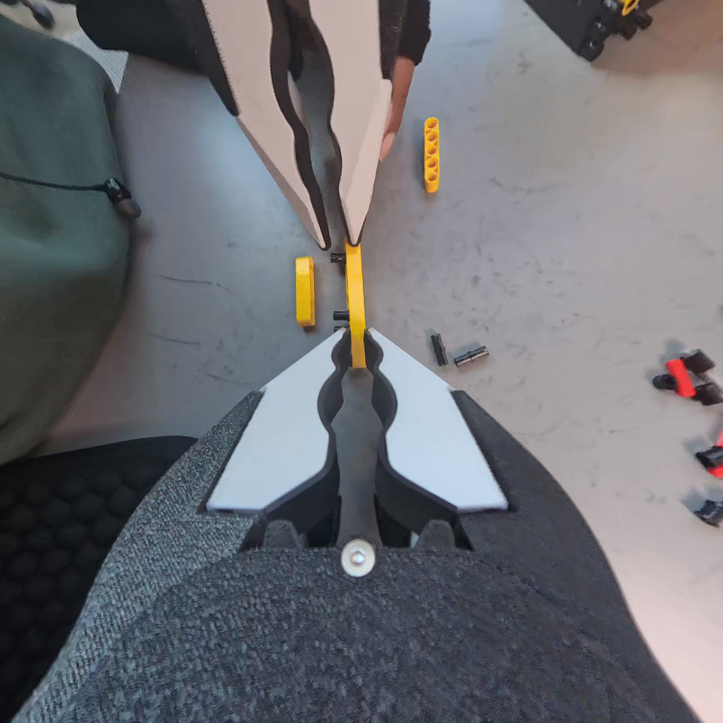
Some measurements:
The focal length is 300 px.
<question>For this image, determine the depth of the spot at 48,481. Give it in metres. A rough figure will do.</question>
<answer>0.16 metres.</answer>
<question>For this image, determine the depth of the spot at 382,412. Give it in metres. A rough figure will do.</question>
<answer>0.11 metres.</answer>
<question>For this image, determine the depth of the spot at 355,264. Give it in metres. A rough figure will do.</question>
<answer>0.16 metres.</answer>
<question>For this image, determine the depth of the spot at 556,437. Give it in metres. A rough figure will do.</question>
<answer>0.14 metres.</answer>
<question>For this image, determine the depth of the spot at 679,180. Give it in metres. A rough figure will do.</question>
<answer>0.15 metres.</answer>
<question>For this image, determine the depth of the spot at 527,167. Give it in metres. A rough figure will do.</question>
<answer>0.16 metres.</answer>
